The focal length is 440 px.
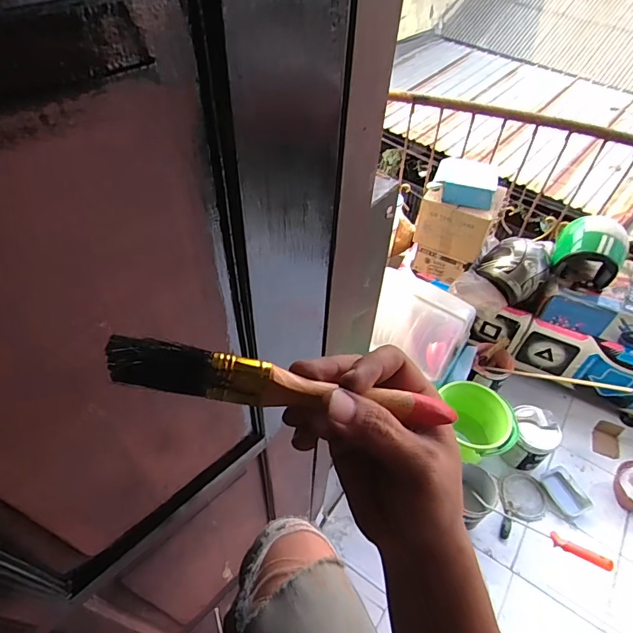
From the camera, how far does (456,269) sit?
1.830 m

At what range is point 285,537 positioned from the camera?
527 mm

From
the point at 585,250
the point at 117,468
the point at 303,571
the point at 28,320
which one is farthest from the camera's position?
the point at 585,250

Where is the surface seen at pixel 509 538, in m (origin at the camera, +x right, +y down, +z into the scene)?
(0.656, 0.758, 1.485)

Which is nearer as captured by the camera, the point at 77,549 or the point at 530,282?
the point at 77,549

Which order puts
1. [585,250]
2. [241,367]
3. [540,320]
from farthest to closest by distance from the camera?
1. [540,320]
2. [585,250]
3. [241,367]

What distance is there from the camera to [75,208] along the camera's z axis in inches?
9.59

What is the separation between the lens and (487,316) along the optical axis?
1.779m

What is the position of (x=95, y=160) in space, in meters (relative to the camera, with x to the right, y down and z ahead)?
(-0.121, -0.085, 0.239)

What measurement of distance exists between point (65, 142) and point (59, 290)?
8.9 cm

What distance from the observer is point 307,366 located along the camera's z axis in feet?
0.708

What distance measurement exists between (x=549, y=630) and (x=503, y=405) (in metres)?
0.691

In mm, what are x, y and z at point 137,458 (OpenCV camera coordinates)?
(-173, 137, 420)

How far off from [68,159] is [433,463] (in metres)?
0.240

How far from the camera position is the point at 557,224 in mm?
2206

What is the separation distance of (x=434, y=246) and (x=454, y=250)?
83mm

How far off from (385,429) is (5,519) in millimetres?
338

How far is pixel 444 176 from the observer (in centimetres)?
182.9

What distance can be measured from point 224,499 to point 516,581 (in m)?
1.288

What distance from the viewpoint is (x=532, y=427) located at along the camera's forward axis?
159.9cm

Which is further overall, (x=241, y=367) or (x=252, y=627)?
(x=252, y=627)

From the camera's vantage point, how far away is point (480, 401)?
1.656 m

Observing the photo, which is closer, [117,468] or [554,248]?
[117,468]
